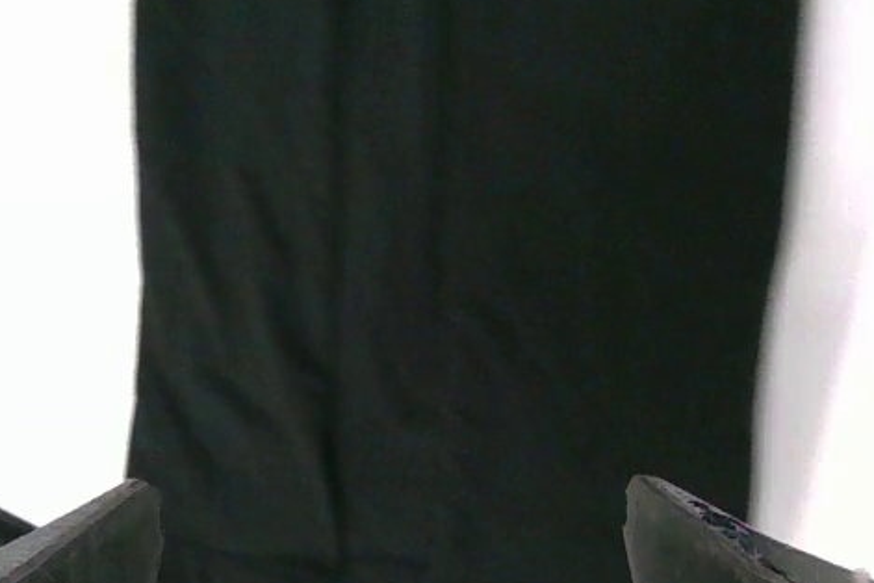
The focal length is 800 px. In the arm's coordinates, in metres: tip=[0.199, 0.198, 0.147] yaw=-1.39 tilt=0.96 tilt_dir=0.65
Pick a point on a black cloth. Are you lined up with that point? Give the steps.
Black cloth: at (461, 143)
Spot straight below the gripper: (612, 435)
Offset right in the image ≈ -0.052 m
Offset up in the image ≈ 0.098 m
Image right, in the arm's axes = (cos(yaw), sin(yaw)) = (cos(-1.39), sin(-1.39)) = (0.180, -0.984)
Image up, in the arm's axes = (-sin(yaw), cos(yaw)) = (0.984, 0.180)
Move = offset right · image right + offset up · image up = -0.052 · (0.180, -0.984) + 0.098 · (0.984, 0.180) = (0.087, 0.069) m
Target = tip + move = (0.199, 0.198) + (0.087, 0.069) = (0.286, 0.267) m
Distance to move = √(0.087² + 0.069²) = 0.111 m
Lined up (within 0.02 m)? 0.111 ≥ 0.02, so no
